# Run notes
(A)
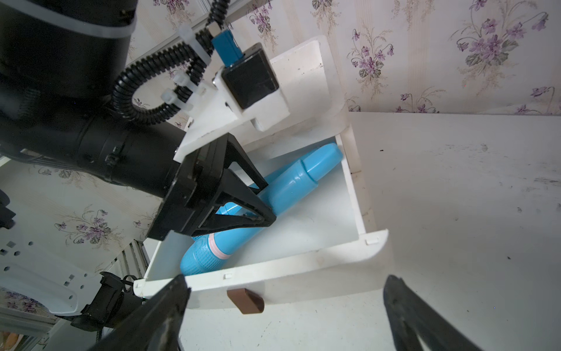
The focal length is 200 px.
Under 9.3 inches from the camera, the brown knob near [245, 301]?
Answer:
Yes
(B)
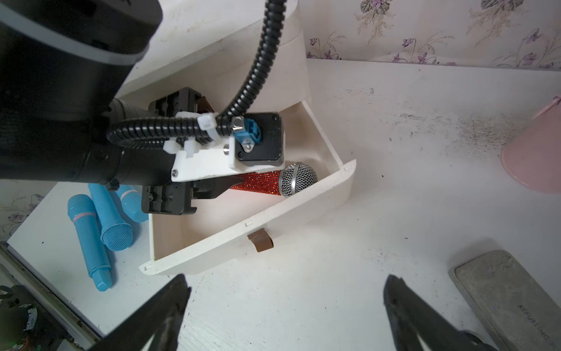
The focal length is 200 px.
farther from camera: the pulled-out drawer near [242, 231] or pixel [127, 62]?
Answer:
The pulled-out drawer near [242, 231]
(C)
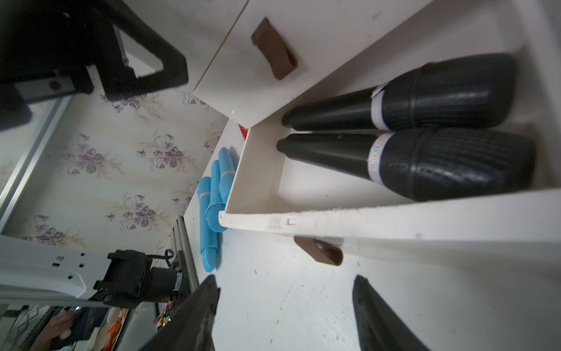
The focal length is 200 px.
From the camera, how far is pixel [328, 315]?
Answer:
6.7 inches
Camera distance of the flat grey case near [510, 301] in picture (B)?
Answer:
8.9 inches
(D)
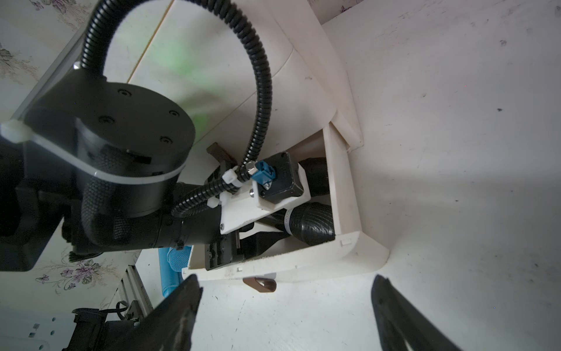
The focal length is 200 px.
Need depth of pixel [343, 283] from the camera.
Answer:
8.3 inches
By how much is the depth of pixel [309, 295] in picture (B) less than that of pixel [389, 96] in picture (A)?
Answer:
10.4 inches
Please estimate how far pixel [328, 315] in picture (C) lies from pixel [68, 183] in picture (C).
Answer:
29.6 inches
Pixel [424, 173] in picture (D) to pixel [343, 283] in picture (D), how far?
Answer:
5.4 inches
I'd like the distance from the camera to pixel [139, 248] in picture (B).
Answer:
15.7 inches
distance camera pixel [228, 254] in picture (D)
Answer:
7.4 inches
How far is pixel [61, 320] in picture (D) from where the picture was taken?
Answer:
13.7 inches
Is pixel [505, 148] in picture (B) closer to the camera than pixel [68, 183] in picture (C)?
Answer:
Yes
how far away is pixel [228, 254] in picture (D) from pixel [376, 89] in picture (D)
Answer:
11.1 inches
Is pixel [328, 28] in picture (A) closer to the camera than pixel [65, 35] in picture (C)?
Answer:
No
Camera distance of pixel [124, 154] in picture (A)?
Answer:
5.2 inches
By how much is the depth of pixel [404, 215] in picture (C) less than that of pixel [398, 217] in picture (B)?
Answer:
9.3 inches
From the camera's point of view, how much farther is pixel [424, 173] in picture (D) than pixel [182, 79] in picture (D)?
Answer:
1.7 inches
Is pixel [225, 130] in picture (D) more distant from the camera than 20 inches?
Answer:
No
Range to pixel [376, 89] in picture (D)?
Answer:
11.2 inches
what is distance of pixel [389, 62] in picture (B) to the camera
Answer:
19.0 inches
